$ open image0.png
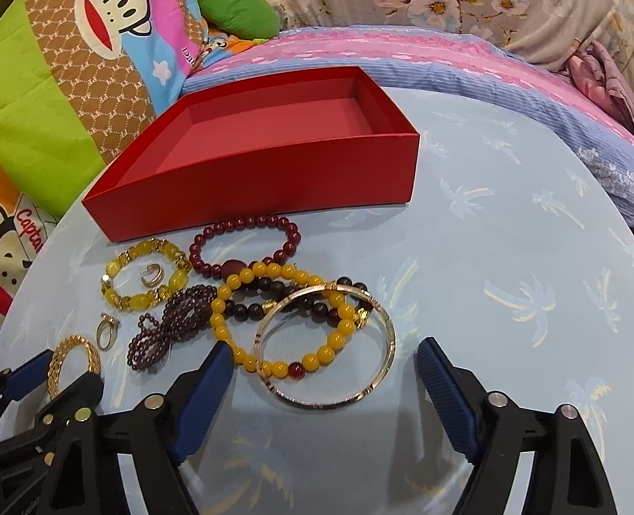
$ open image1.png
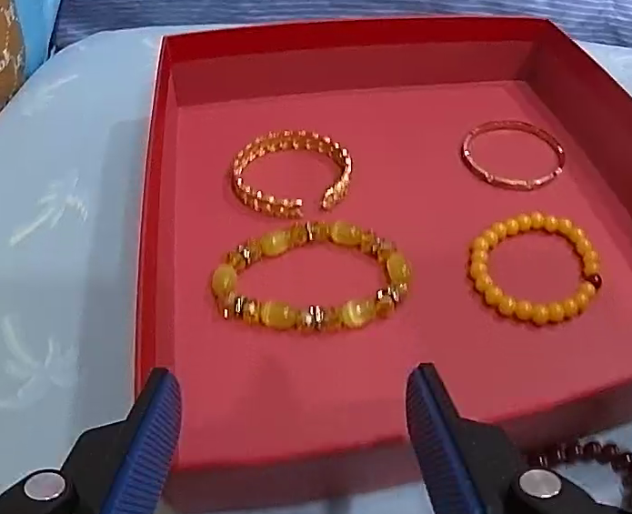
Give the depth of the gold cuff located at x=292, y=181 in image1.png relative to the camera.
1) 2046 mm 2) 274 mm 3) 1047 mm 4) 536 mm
2) 274 mm
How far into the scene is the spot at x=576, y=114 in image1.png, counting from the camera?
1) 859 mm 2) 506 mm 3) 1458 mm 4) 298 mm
4) 298 mm
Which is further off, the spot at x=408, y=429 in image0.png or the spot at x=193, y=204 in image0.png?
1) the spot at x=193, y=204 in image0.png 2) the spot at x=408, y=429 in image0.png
1) the spot at x=193, y=204 in image0.png
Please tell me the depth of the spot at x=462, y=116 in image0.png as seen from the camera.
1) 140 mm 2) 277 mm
2) 277 mm
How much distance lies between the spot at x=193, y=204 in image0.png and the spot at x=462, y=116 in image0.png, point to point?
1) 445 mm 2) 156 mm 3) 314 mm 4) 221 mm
3) 314 mm
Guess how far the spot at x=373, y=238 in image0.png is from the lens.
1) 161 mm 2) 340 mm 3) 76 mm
1) 161 mm
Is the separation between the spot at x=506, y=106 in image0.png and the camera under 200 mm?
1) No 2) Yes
1) No
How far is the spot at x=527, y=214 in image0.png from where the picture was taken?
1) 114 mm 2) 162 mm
2) 162 mm
